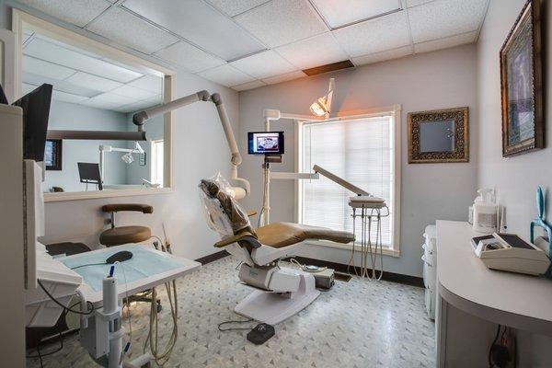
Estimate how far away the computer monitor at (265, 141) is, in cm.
265.0
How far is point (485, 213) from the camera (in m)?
1.707
